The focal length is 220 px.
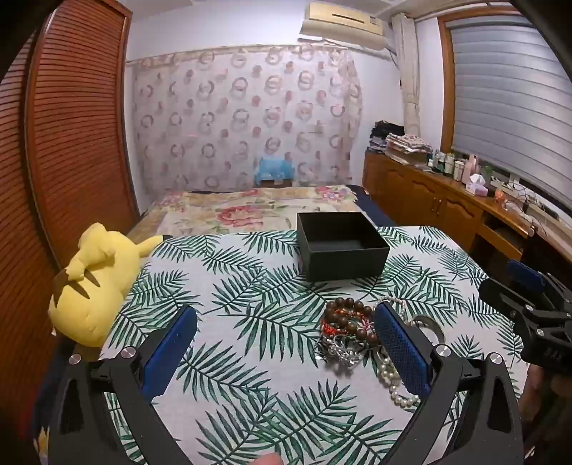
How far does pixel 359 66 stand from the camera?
163.4 cm

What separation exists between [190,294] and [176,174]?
6.744 ft

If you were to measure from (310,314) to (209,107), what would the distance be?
2.10 m

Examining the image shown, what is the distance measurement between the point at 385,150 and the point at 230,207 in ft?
5.21

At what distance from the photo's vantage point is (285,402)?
0.18 m

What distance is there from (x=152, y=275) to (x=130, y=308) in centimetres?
7.9

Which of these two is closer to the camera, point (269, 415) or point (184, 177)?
point (269, 415)

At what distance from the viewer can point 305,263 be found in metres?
0.34

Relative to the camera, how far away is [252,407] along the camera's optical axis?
0.17 m

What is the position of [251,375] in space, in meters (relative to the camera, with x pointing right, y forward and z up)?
(-0.037, 0.203, -0.140)

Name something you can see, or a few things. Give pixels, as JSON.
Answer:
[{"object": "pearl necklace", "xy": [391, 379]}, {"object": "black box", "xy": [341, 247]}, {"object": "yellow plush toy", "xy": [93, 283]}, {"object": "red cord bracelet", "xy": [331, 327]}, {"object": "bead bracelet", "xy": [352, 315]}]

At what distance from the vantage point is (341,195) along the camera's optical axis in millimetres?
1477

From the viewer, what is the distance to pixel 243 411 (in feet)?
0.55

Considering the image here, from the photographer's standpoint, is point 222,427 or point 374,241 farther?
point 374,241

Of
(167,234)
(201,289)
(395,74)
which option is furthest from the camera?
(395,74)

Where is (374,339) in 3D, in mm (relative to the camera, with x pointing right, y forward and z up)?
(99, 217, -107)

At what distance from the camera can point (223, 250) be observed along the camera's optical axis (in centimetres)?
39.9

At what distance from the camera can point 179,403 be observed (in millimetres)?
163
